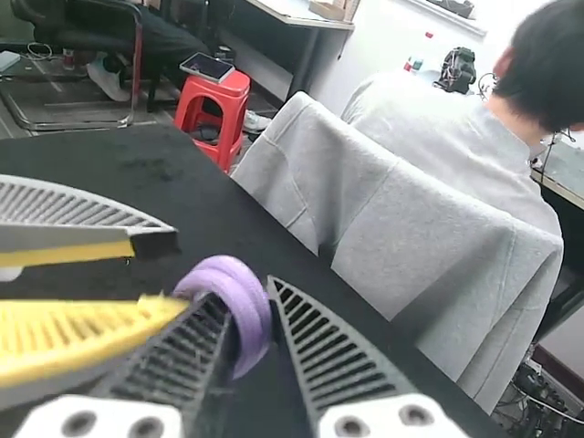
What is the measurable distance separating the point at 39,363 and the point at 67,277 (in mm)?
417

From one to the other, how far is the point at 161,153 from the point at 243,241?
0.794 ft

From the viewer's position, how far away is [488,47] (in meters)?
2.025

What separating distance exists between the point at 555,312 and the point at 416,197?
1.394 meters

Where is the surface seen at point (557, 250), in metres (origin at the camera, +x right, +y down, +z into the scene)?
(0.375, 0.049, 0.572)

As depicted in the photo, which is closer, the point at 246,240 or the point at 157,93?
the point at 246,240

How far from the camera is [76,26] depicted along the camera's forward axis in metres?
1.766

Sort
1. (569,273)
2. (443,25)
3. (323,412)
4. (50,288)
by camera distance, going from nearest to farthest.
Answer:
(323,412)
(50,288)
(569,273)
(443,25)

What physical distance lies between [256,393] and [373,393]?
1.292 feet

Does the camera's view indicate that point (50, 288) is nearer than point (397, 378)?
No

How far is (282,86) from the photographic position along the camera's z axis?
8.909 feet

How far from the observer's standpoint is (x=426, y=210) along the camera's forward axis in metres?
0.582

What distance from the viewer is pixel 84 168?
0.645 m

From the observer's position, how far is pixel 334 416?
77 mm

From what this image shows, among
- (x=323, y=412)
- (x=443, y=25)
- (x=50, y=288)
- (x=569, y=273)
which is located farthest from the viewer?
(x=443, y=25)

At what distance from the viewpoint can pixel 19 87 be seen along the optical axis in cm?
205.4

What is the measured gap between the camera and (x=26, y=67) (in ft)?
7.277

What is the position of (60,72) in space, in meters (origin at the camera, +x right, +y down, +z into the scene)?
(-1.244, -0.785, 2.294)

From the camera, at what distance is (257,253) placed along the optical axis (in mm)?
612

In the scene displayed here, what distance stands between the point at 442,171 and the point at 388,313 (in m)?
0.238

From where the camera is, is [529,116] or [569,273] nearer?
[529,116]

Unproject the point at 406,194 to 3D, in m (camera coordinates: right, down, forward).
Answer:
(0.170, -0.028, 0.583)

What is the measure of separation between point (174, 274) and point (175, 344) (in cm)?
45.7
